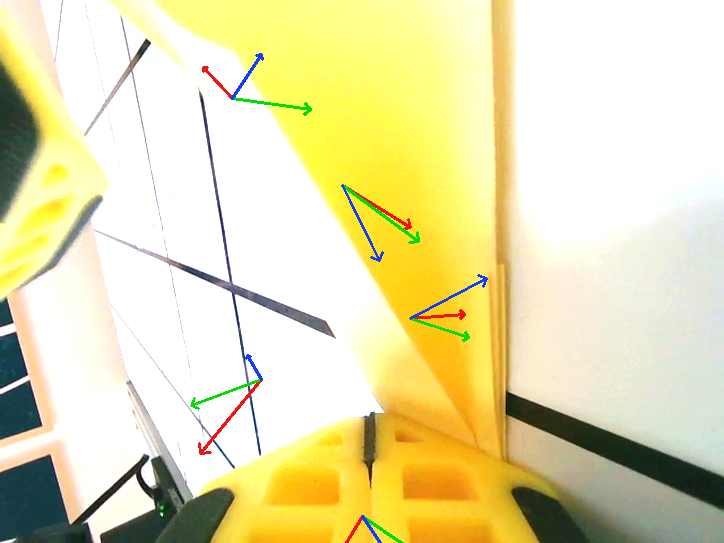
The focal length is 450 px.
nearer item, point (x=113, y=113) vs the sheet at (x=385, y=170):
The sheet at (x=385, y=170)
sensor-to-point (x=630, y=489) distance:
2 in
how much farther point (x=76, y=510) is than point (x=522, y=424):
23 in
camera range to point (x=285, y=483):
3 in
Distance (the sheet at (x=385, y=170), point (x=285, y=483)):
2 in
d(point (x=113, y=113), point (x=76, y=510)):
25 in
